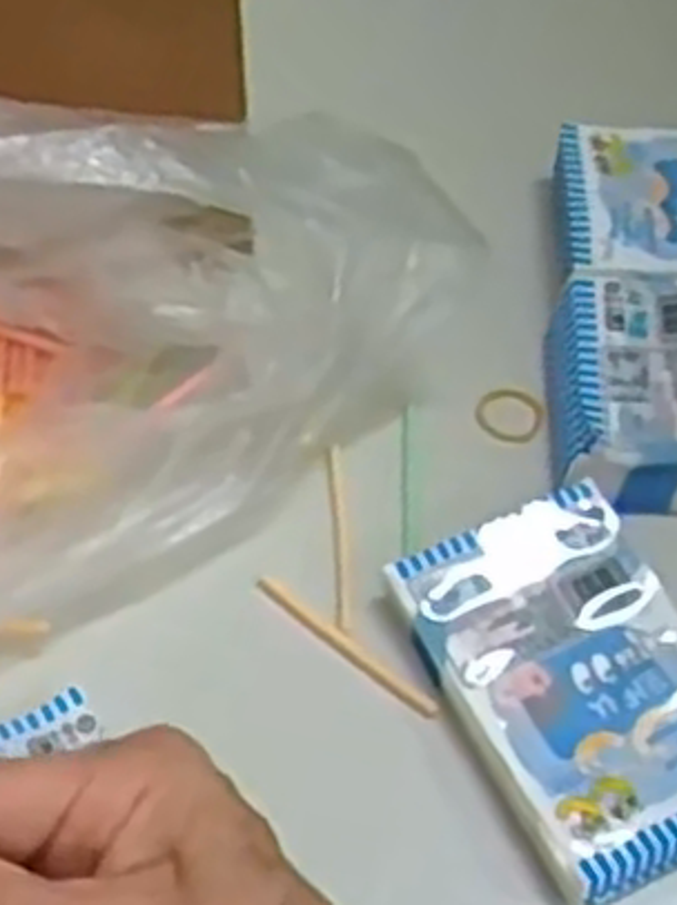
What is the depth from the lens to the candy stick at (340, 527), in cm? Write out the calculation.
Edge pixels: (335, 445), (344, 630)
True size parallel to the image plane ≈ 5.5 cm
Size in the image = √((344 - 335)² + (630 - 445)²) = 185 px
Focal length ≈ 1490 px
Distance from the camera = focal length · true size / size in the image = 1490 · 5.5 / 185 = 44.3 cm
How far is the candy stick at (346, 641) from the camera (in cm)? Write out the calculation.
Edge pixels: (258, 579), (437, 717)
True size parallel to the image plane ≈ 6.5 cm
Size in the image = √((437 - 258)² + (717 - 579)²) = 226 px
Distance from the camera = focal length · true size / size in the image = 1490 · 6.5 / 226 = 42.9 cm
